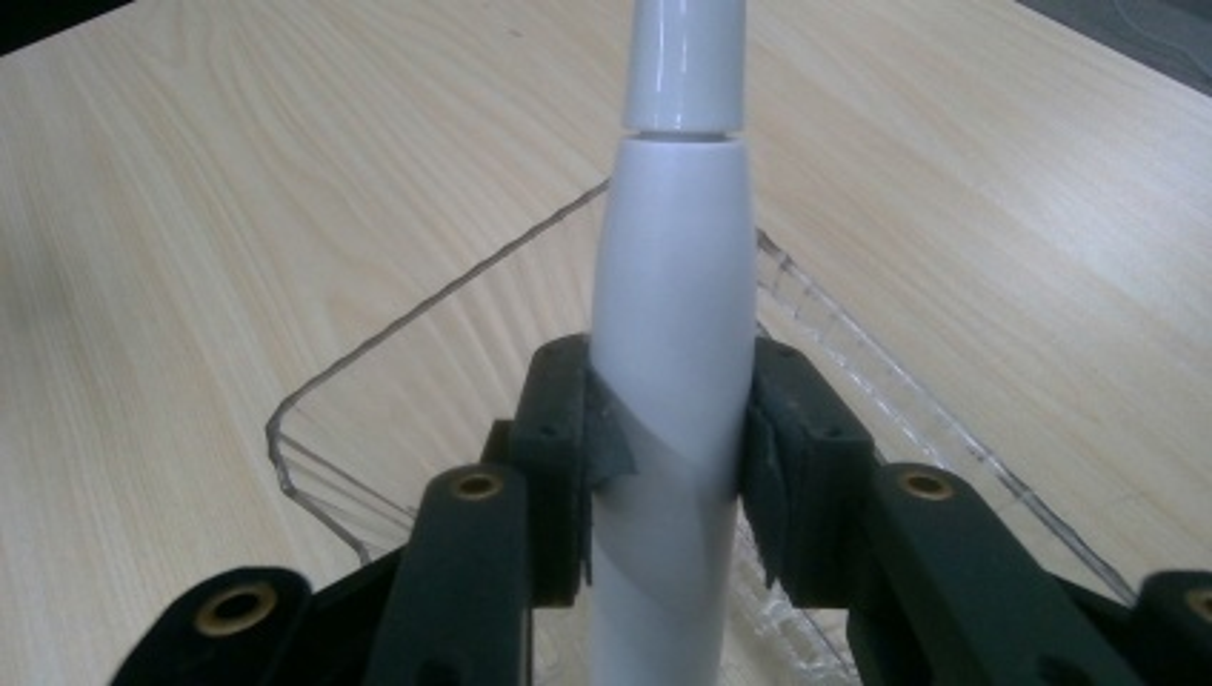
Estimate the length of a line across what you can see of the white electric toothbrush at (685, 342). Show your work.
Real size ≈ 2.0 cm
Opposite edges: (592, 342), (752, 343)
Size in the image = √((752 - 592)² + (343 - 342)²) = 160 px
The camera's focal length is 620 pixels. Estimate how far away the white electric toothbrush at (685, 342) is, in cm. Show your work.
Distance from the camera = focal length × real size / size in the image = 620 × 2.0 / 160 = 7.8 cm
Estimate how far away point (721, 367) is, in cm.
7.6
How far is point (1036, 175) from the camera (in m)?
0.255
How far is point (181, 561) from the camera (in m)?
0.204
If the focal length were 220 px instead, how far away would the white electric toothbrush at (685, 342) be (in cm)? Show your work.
Distance from the camera = focal length × real size / size in the image = 220 × 2.0 / 160 = 2.8 cm
